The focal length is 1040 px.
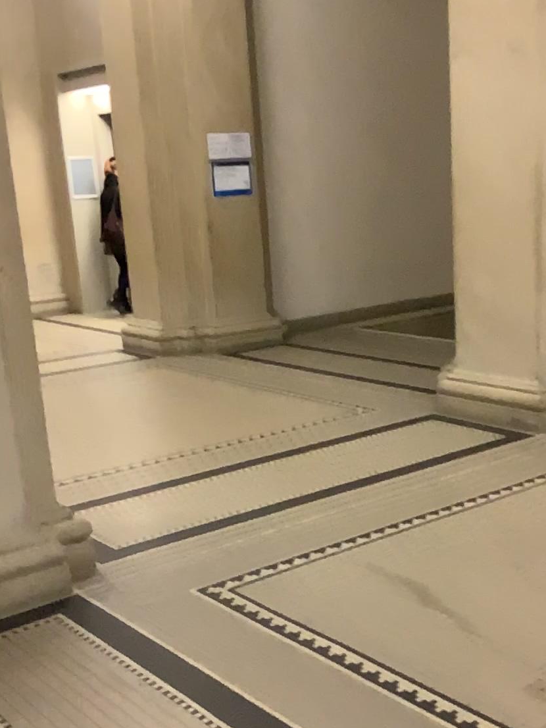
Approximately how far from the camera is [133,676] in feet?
10.4

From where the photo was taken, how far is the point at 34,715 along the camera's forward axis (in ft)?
9.65

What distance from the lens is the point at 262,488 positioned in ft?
15.8

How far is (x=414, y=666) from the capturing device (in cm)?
307

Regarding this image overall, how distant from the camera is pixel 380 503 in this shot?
4.53 m

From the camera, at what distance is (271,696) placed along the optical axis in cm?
296

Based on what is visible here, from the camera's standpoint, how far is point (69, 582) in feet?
12.7

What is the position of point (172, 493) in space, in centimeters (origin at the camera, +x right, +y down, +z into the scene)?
(-46, 60, 483)

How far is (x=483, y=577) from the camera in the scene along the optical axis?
3.68 m

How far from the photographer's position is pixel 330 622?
3.41 meters
